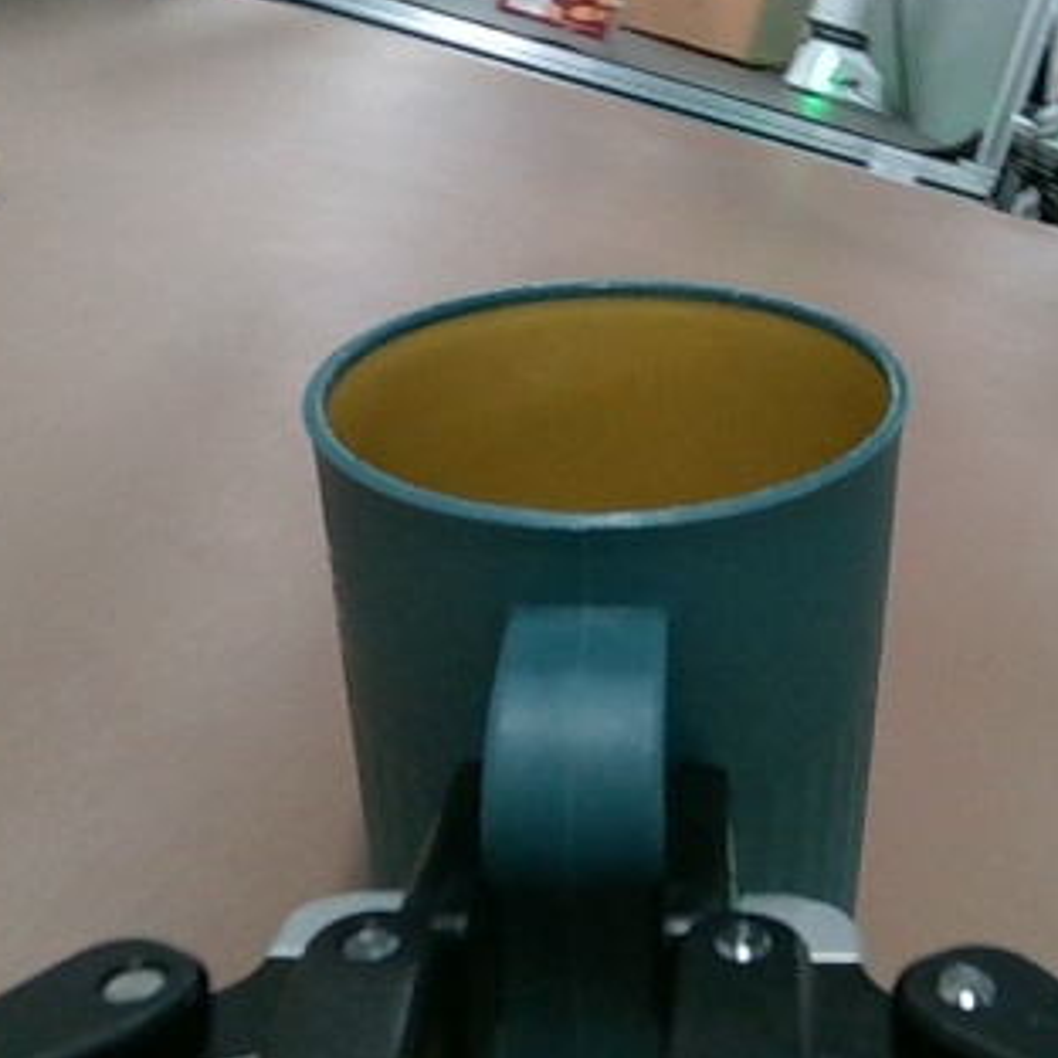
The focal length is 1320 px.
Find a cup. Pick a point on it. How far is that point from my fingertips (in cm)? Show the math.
Where the fingertips would meet: pixel (586, 840), depth ~ 16.4 cm
Cup: pixel (615, 483), depth ~ 20.9 cm
Forward = object depth - fingertip depth = 20.9 - 16.4 = 4.5 cm
Right of the fingertips ~ 0.2 cm
Down from the fingertips ~ -4.0 cm
Straight-line distance = sqrt(forward**2 + right**2 + down**2) = sqrt(4.5**2 + 0.2**2 + (-4.0)**2) = 6.0 cm
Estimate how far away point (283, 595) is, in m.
0.294
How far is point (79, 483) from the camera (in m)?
0.316
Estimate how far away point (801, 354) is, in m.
0.196
